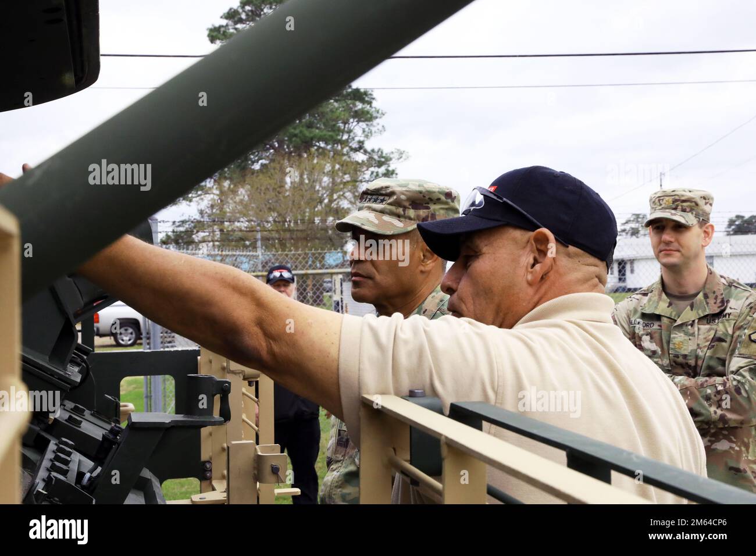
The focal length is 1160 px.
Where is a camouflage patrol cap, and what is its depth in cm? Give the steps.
Position in the image: (400, 206)
Edge pixels: (335, 223), (458, 196)
Apparent size = √((458 - 335)² + (223 - 196)²) = 126 px
Actual size ≈ 24.8 cm
Distance = focal length · actual size / apparent size = 1160 · 24.8 / 126 = 228.3 cm
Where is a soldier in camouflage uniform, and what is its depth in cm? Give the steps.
Position in the image: (388, 289)
Edge pixels: (335, 502), (415, 180)
Apparent size = √((415 - 335)² + (502 - 180)²) = 332 px
Actual size ≈ 65.1 cm
Distance = focal length · actual size / apparent size = 1160 · 65.1 / 332 = 227.5 cm
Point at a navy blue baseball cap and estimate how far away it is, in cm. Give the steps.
Position in the image: (531, 213)
Edge pixels: (417, 224), (611, 211)
Apparent size = √((611 - 417)² + (224 - 211)²) = 194 px
Actual size ≈ 27.8 cm
Distance = focal length · actual size / apparent size = 1160 · 27.8 / 194 = 166.2 cm
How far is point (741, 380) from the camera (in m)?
2.402
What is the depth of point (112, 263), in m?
1.362
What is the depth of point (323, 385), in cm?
148.2
